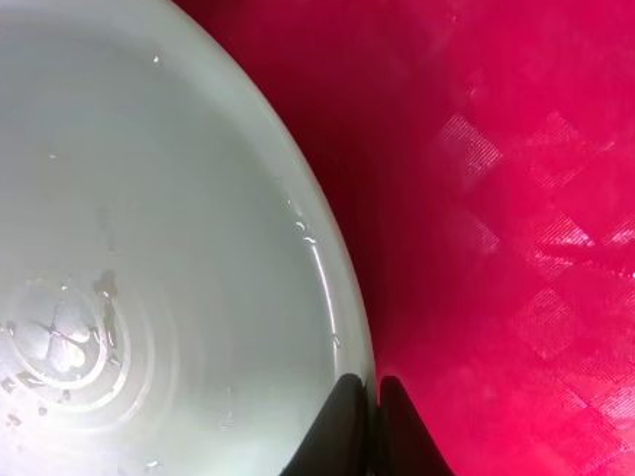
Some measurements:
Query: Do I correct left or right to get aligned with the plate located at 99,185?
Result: left
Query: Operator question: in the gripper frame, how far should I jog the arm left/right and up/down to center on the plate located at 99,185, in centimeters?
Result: left by 6.6, up by 3.3
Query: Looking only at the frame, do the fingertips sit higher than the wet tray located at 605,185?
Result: no
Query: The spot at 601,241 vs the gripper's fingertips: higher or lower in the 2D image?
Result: higher
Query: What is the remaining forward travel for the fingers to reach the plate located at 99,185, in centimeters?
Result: 3.6
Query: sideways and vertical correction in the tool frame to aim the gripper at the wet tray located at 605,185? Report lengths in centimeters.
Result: right by 4.6, up by 4.1
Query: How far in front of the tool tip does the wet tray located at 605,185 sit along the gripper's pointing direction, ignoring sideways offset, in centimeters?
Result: 1.4
